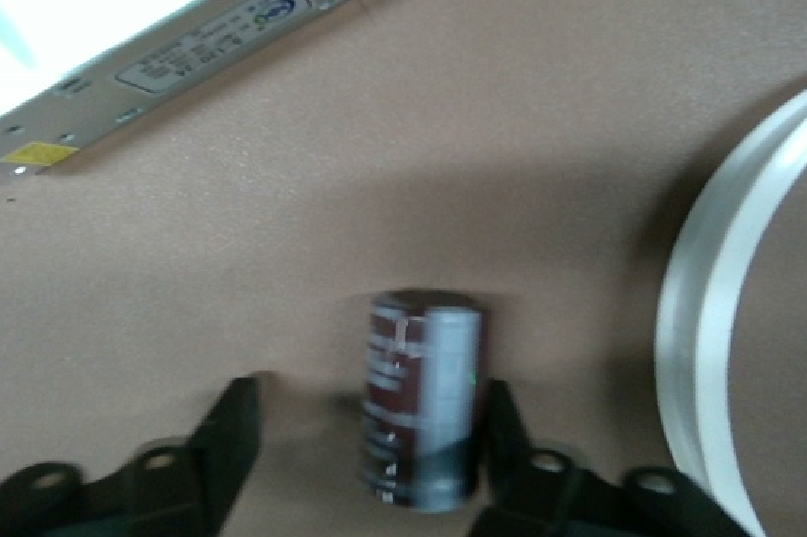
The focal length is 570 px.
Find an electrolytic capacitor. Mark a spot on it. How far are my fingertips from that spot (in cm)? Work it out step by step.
Where the fingertips would meet: at (368, 424), depth ~ 16.4 cm
Electrolytic capacitor: at (420, 403), depth ~ 13.2 cm
Forward = object depth - fingertip depth = 13.2 - 16.4 = -3.2 cm
Right of the fingertips ~ 1.4 cm
Down from the fingertips ~ -1.7 cm
Straight-line distance = sqrt(forward**2 + right**2 + down**2) = sqrt((-3.2)**2 + 1.4**2 + (-1.7)**2) = 3.9 cm
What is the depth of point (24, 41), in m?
0.119
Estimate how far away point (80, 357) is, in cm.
16.0
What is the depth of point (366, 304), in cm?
15.5
